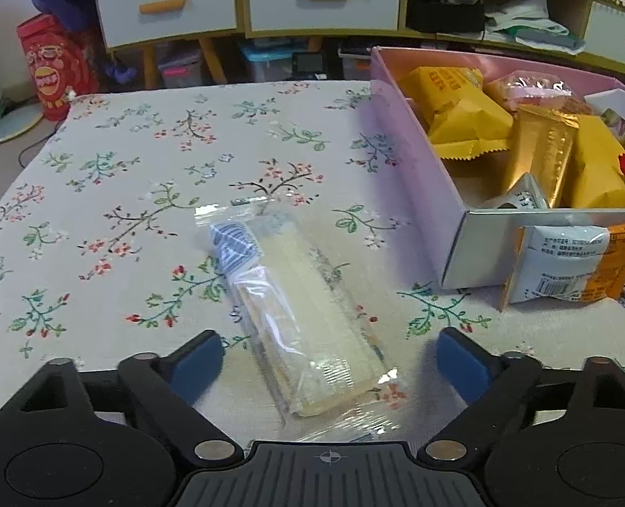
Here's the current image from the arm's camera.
[INFO] the spot at column 491, row 114 camera range: 19.9cm
[INFO] the spot at column 6, row 324 distance to camera: 15.9cm
[INFO] point-to-point distance the spot at column 491, row 114–the spot at column 321, row 282: 14.0cm
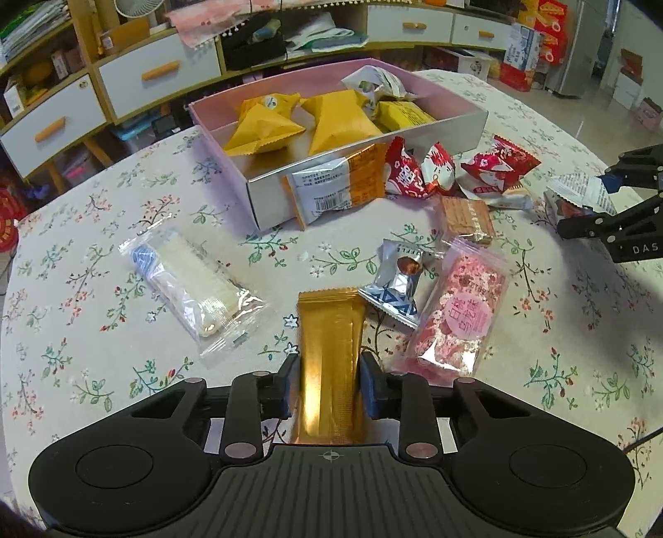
[INFO] the spot at column 169, row 255 camera range: 18.6cm
[INFO] the spot at column 241, row 415 distance to camera: 7.4cm
[INFO] point-to-point distance the spot at column 241, row 415–the spot at column 201, row 169: 26.5cm
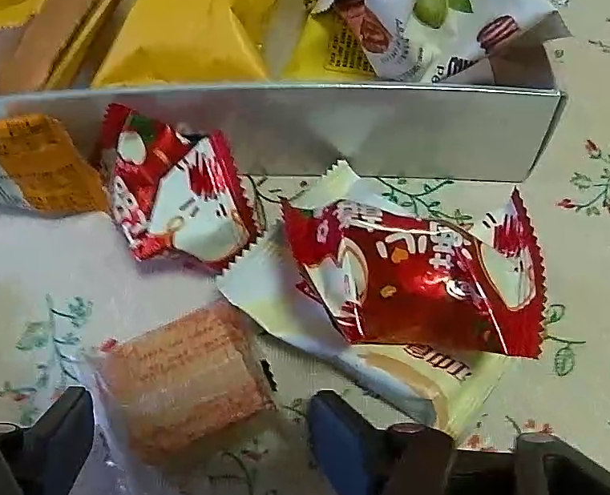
[INFO] the spot at column 481, row 272 camera range: 13.5cm
[INFO] the spot at column 428, row 199 distance to camera: 20.0cm
[INFO] point-to-point distance the spot at column 207, row 356–the spot at column 235, row 339: 1.0cm
